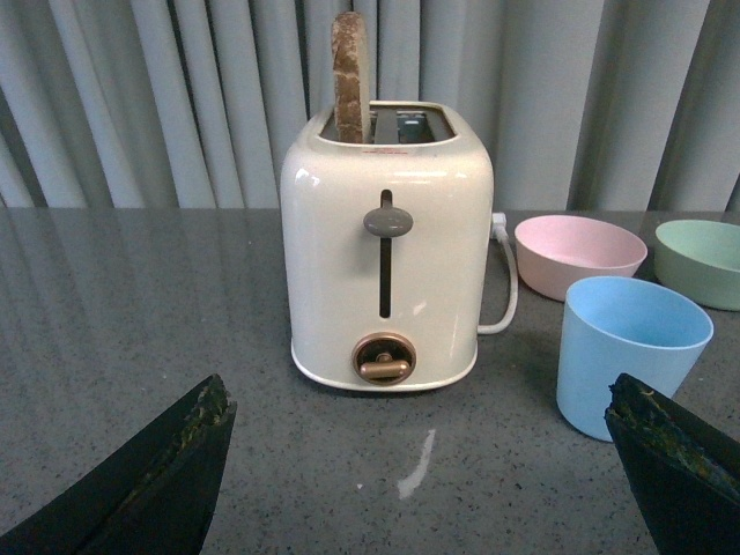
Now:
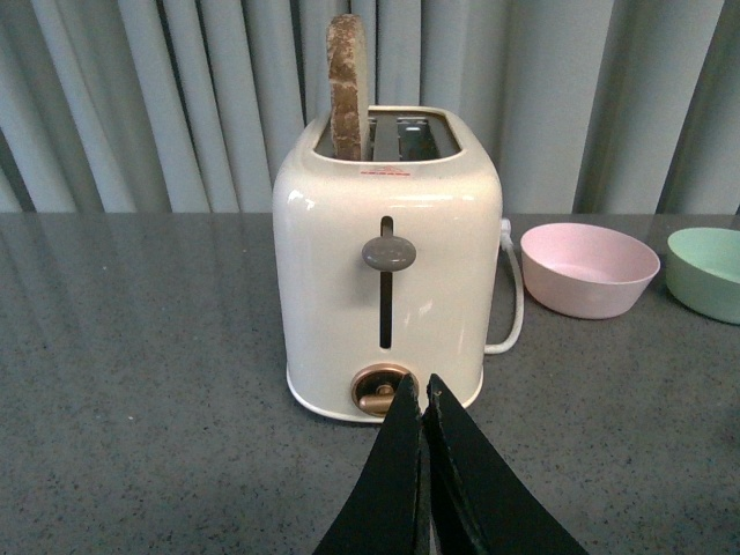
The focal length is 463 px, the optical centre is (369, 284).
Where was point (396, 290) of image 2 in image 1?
[394, 262]
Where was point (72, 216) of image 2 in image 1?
[82, 211]
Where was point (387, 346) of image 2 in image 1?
[387, 315]
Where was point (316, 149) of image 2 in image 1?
[321, 135]
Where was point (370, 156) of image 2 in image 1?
[371, 144]
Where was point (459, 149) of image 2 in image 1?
[454, 135]
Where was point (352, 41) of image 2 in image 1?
[354, 35]
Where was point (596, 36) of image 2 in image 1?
[586, 38]
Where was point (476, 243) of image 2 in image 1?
[469, 217]
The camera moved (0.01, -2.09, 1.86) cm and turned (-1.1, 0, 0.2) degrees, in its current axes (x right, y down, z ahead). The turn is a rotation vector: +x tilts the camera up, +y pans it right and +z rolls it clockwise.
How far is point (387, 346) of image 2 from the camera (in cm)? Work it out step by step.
Match in image 1: (387, 315)
Lens distortion: small
With the camera's turn undone = (387, 315) rotated by (1.1, 0, -0.2) degrees = (387, 306)
Disparity in y = 306 − 346 = -40 px
Pixels from centre = 306 − 284 = 22 px
Depth = (focal length × move down − pixels from centre × move ahead) ÷ disparity = (463 × (-2.09) − 22 × 1.86) ÷ (-40) = (-967.67 − 40.92) ÷ (-40) = -1008.59 ÷ (-40) = 25.2 cm
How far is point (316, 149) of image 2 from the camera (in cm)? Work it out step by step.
Match in image 1: (321, 135)
Lens distortion: small
With the camera's turn undone = (321, 135) rotated by (1.1, 0, -0.2) degrees = (320, 125)
Disparity in y = 125 − 149 = -24 px
Pixels from centre = 125 − 284 = -159 px
Depth = (focal length × move down − pixels from centre × move ahead) ÷ disparity = (463 × (-2.09) − (-159) × 1.86) ÷ (-24) = (-967.67 − (-295.74)) ÷ (-24) = -671.93 ÷ (-24) = 28.0 cm
